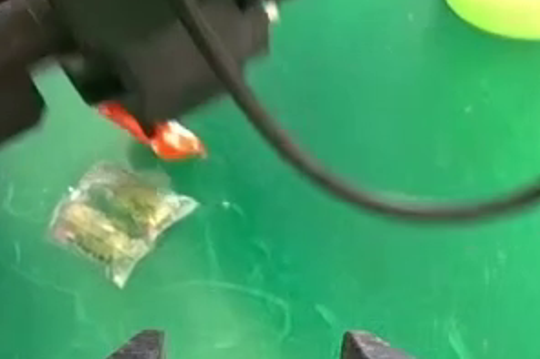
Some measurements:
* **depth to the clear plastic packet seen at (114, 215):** 35.4 cm
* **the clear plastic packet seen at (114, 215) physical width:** 6.5 cm
